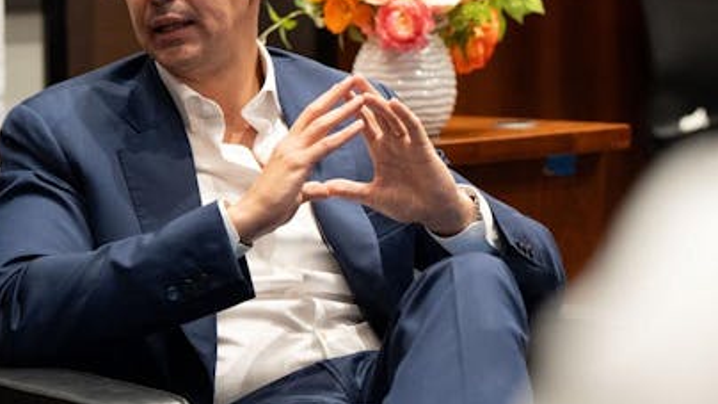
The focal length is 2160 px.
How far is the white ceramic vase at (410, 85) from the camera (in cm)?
389.8
